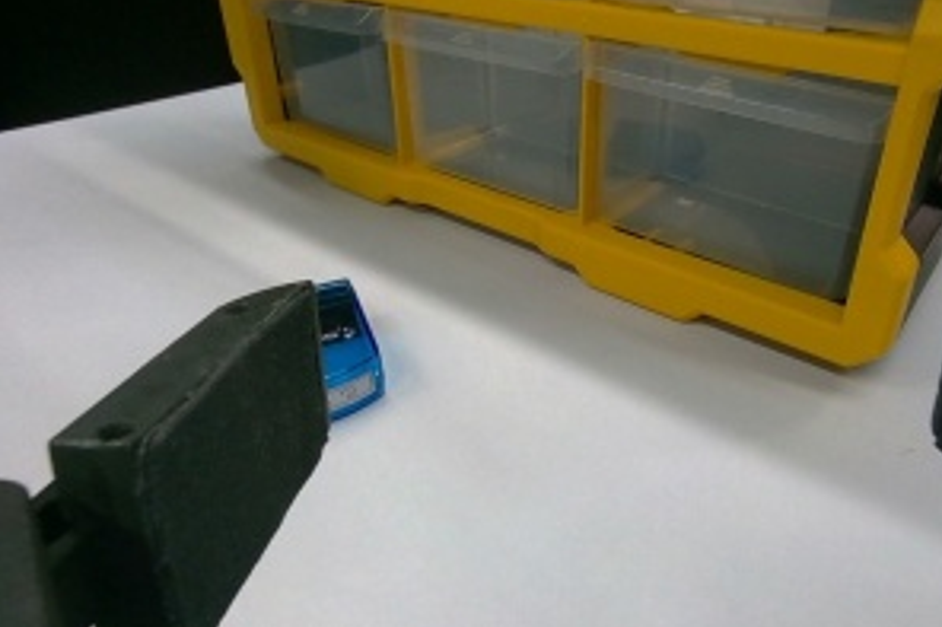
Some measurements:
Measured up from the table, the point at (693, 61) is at four inches.
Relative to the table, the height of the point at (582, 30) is four inches.
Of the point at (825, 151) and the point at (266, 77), the point at (266, 77) is lower.
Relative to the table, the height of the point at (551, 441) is zero inches.
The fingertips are four inches off the table.
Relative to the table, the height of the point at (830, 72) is four inches.
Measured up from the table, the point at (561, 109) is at three inches.
